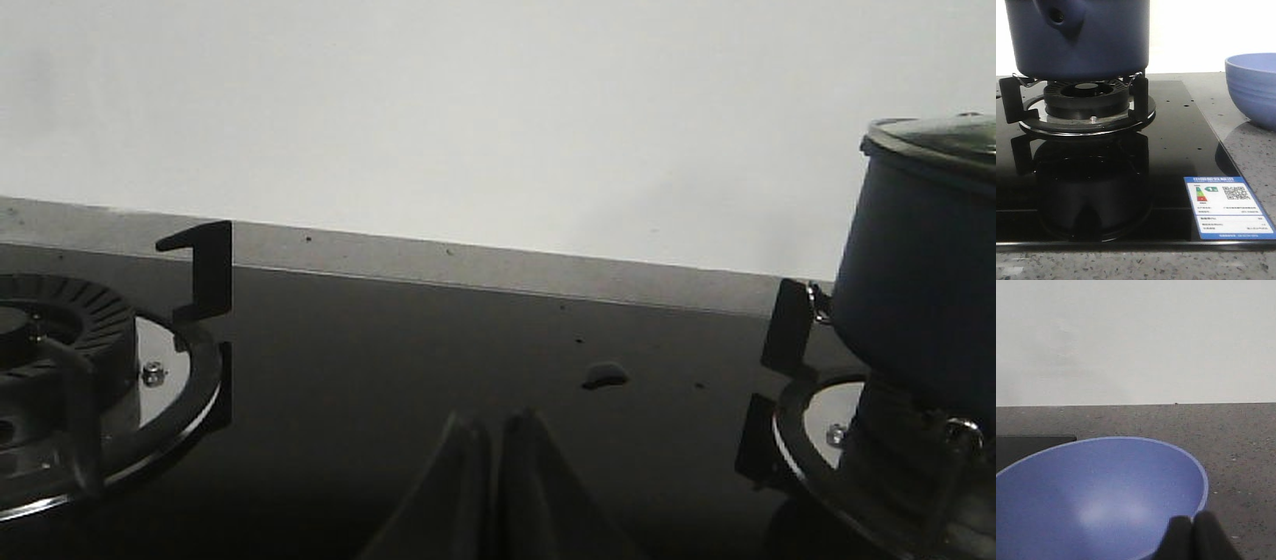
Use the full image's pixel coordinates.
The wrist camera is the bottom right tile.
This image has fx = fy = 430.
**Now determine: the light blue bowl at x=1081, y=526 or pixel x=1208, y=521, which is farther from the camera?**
The light blue bowl at x=1081, y=526.

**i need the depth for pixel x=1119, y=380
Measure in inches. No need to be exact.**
23 in.

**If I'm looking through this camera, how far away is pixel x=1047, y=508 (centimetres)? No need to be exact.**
33 cm.

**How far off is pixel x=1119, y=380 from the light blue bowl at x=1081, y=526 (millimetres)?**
291 mm.

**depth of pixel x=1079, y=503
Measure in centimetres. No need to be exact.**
34 cm.

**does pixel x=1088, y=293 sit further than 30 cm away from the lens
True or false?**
True.

